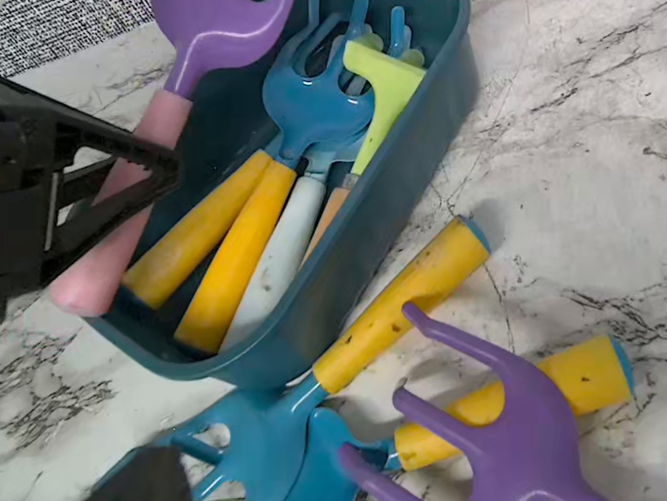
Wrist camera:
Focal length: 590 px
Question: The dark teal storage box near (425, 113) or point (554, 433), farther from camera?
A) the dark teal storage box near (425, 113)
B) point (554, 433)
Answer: A) the dark teal storage box near (425, 113)

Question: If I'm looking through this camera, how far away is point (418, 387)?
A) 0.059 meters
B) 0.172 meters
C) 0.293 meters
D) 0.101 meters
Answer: C) 0.293 meters

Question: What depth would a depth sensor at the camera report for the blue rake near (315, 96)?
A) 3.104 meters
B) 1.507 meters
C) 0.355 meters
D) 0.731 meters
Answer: C) 0.355 meters

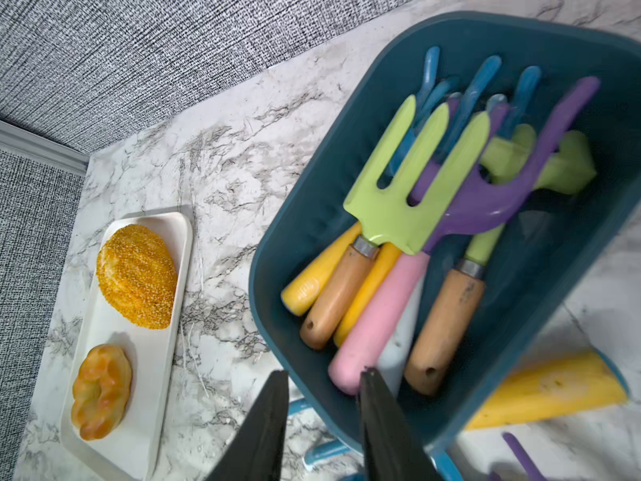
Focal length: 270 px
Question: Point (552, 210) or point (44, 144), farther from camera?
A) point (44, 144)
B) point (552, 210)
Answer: A) point (44, 144)

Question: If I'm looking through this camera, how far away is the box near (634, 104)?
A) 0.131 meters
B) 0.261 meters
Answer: A) 0.131 meters

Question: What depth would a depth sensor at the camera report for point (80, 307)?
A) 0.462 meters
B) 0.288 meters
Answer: A) 0.462 meters

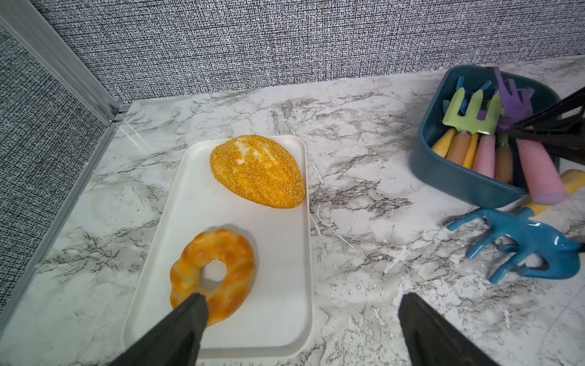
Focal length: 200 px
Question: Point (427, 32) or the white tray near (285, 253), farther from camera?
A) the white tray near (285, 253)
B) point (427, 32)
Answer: B) point (427, 32)

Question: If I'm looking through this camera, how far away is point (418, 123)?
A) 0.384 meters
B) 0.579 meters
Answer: A) 0.384 meters

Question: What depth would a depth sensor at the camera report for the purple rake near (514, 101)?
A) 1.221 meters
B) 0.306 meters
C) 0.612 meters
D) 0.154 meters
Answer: B) 0.306 meters

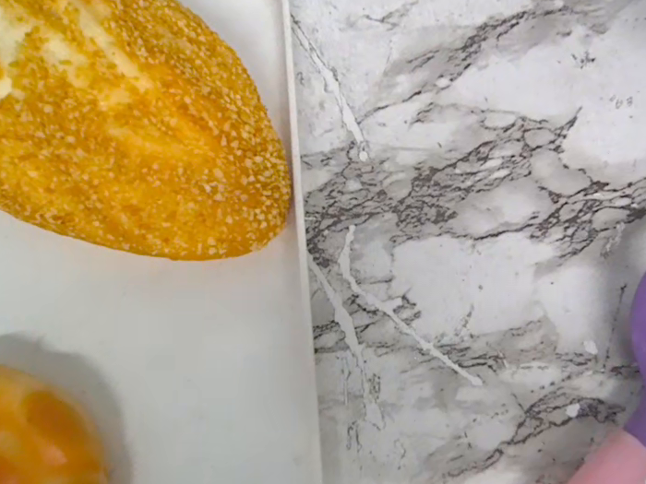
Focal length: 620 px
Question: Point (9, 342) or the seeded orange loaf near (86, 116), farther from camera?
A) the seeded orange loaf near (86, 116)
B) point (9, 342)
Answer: B) point (9, 342)

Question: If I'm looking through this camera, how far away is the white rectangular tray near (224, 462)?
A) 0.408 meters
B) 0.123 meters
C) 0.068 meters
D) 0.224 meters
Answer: D) 0.224 meters

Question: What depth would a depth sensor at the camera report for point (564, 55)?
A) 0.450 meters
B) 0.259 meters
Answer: B) 0.259 meters

